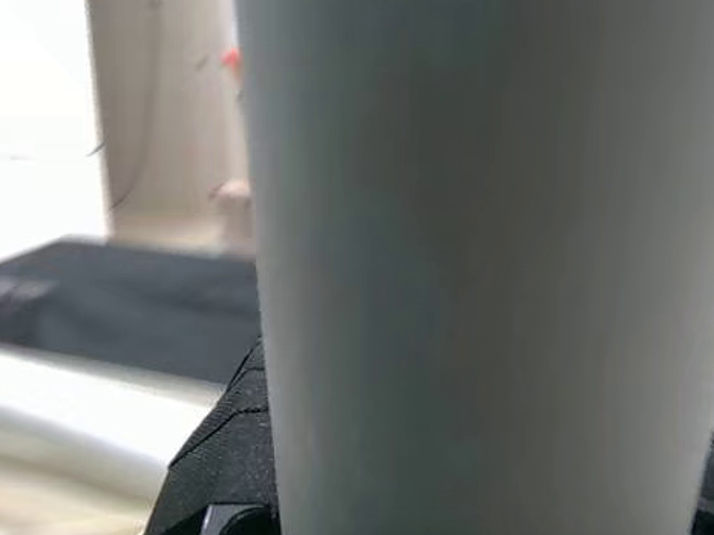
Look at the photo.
Need depth of the spot at x=460, y=192 from the camera. [centimeters] Digits only.
4.6
Camera distance of the spot at x=659, y=163 in centimeters? Digits only.
4.5
need distance the spot at x=544, y=256 to the spot at x=507, y=170
[centimeters] Digits only.
0.7
dist the spot at x=670, y=347 to the spot at x=659, y=163 in centimeters? Digits only.
1.6
From the camera's point of view, is the spot at x=507, y=170 more than 6.3 centimeters away?
No.
camera to the spot at x=590, y=83 distance pls
[centimeters] Digits only.
4.3
What's the camera's distance to the spot at x=670, y=347 in centimeters? Digits only.
5.1
Where along the depth axis is the spot at x=544, y=256, counting from the camera in centimeters? Digits only.
4.7
